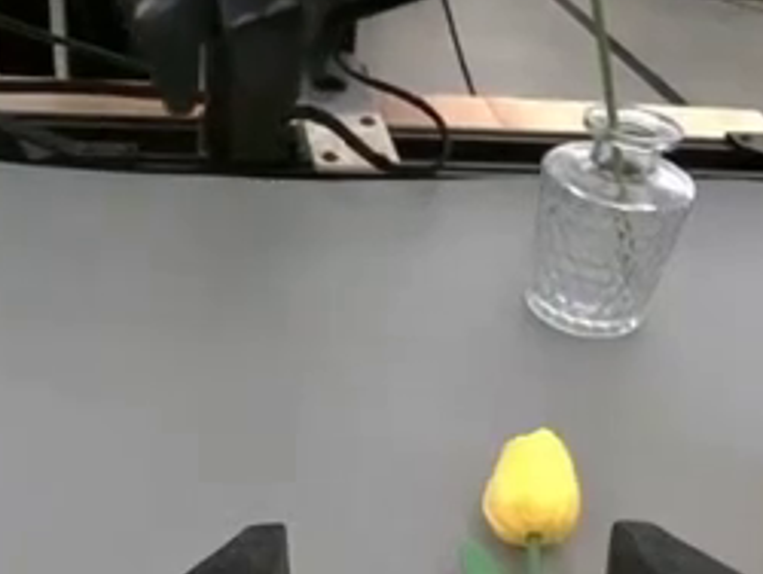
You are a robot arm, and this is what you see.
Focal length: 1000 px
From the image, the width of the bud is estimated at 3 cm.
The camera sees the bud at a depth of 36 cm.
